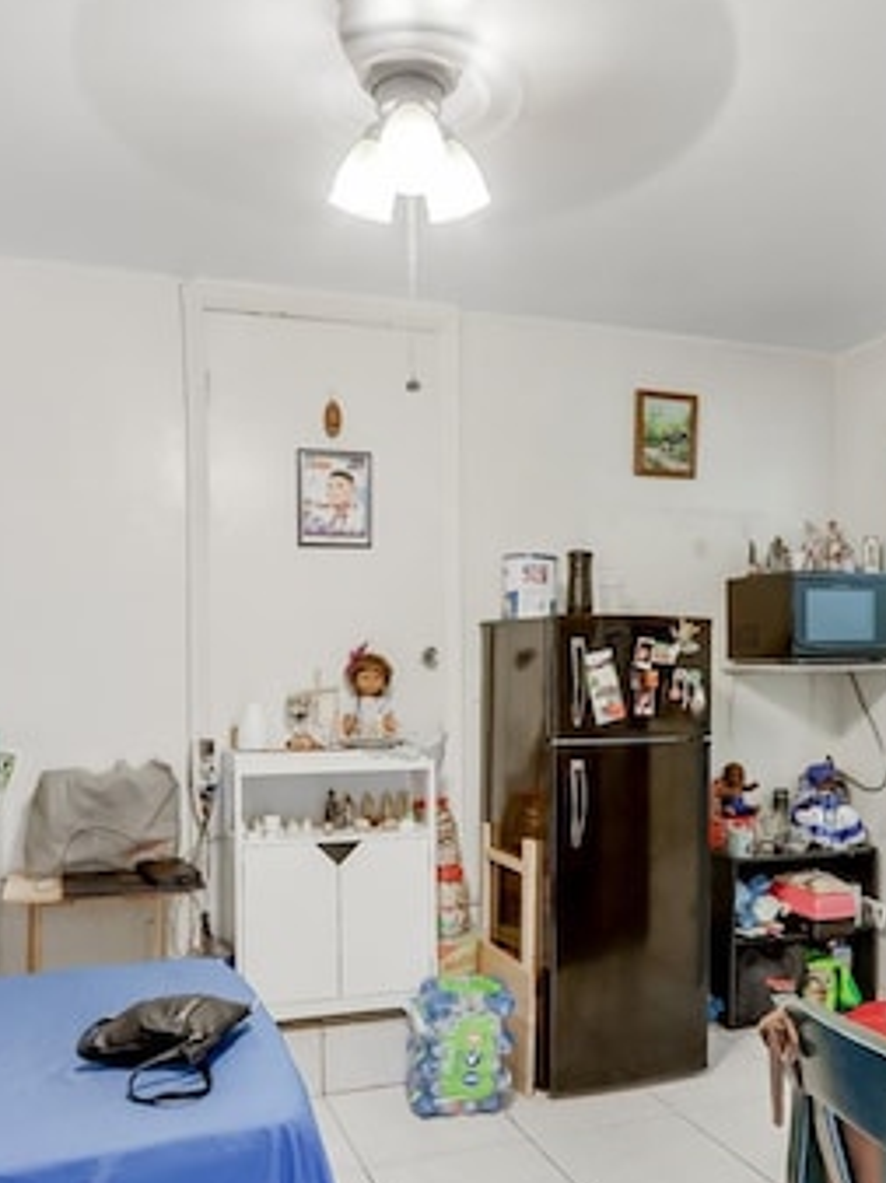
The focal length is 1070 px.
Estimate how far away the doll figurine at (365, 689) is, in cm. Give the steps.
Endpoints: (365, 644), (364, 746)
True size ≈ 37.6 cm
Size in the image = √((365 - 364)² + (746 - 644)²) = 102 px
Distance = focal length × true size / size in the image = 1070 × 37.6 / 102 = 394.4 cm
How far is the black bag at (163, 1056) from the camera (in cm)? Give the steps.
Endpoints: (75, 1048), (248, 1023)
True size ≈ 32.3 cm
Size in the image = √((248 - 75)² + (1048 - 1023)²) = 175 px
Distance = focal length × true size / size in the image = 1070 × 32.3 / 175 = 197.5 cm
